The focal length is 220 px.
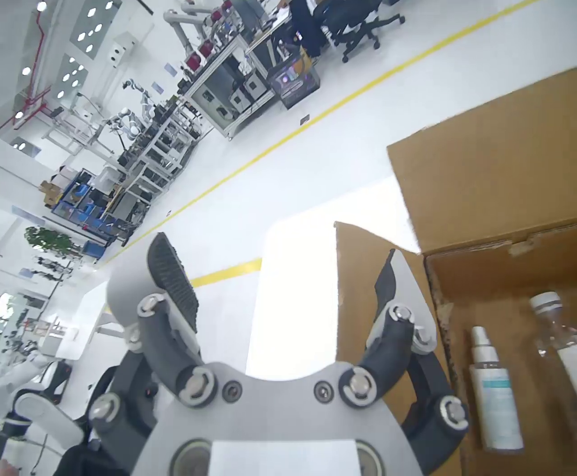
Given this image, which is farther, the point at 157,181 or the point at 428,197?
the point at 157,181

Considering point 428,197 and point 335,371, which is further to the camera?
point 428,197

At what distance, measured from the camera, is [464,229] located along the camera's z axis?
0.687 ft

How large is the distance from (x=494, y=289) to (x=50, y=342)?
4.937m

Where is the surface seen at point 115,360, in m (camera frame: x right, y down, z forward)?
(-1.798, 1.307, 2.218)

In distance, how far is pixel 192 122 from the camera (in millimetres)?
4686

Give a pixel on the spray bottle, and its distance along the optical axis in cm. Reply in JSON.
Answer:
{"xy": [493, 396], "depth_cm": 23.3}

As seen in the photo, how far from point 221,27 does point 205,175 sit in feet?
6.323

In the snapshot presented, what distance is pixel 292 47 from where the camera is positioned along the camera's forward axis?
7.639 feet

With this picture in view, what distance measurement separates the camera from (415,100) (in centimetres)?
138.3

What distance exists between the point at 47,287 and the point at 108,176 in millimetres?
3051

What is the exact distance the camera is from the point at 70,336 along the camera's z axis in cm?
151.7

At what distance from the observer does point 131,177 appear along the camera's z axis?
428.1 cm

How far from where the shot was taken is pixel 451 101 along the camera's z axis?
1207mm

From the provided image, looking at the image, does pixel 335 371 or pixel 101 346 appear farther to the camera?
pixel 101 346

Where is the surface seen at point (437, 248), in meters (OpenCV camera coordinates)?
(0.168, 0.009, 0.225)

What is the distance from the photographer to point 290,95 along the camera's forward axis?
7.961 ft

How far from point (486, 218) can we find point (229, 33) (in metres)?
3.632
